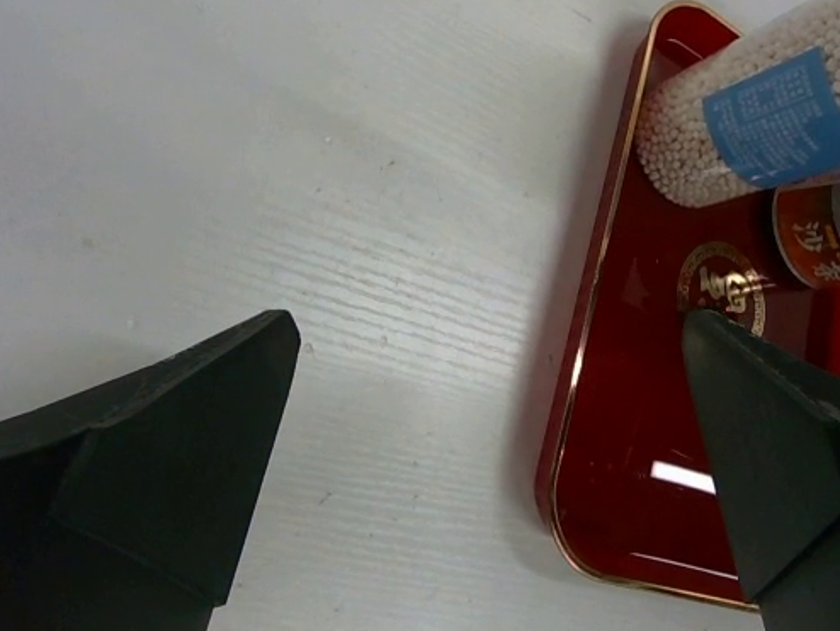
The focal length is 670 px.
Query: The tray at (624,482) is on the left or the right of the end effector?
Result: right
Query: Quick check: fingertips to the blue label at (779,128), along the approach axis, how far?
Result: approx. 91 millimetres
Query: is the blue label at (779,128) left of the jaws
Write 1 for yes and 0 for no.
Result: 0
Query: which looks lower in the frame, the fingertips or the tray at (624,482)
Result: the tray at (624,482)
